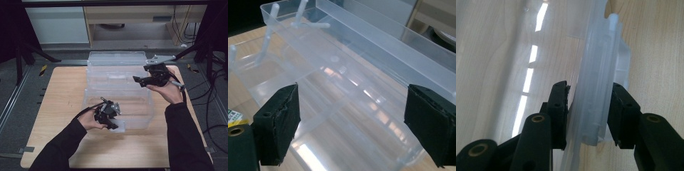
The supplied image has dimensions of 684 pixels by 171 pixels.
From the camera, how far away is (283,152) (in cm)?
7.4

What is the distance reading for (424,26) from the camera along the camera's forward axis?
165.4cm

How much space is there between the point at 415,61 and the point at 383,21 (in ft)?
0.291

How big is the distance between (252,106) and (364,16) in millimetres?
292

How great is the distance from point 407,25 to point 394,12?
0.157 meters

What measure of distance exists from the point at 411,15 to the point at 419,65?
4.084 ft

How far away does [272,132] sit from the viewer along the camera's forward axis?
6.6cm

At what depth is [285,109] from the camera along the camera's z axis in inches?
3.00

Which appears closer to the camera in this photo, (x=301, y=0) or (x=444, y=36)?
(x=301, y=0)

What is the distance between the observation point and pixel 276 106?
0.238 ft

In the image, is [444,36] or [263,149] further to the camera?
[444,36]

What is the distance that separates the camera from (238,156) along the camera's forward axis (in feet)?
0.168

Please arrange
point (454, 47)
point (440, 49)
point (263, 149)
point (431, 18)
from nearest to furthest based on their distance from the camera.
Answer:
point (263, 149) → point (440, 49) → point (431, 18) → point (454, 47)

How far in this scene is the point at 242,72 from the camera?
288mm

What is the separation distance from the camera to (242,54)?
27.7 centimetres

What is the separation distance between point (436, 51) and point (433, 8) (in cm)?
117.0

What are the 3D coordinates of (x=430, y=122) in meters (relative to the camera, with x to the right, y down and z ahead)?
(0.041, 0.017, 0.079)

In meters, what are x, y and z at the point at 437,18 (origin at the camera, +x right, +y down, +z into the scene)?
(0.679, -0.478, 1.190)

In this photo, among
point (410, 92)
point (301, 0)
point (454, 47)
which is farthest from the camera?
point (454, 47)

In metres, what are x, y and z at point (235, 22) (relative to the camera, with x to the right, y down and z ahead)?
(-0.863, -0.508, 1.323)

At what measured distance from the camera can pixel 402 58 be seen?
0.248m

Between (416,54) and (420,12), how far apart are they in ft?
4.012

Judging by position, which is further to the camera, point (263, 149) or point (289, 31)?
point (289, 31)
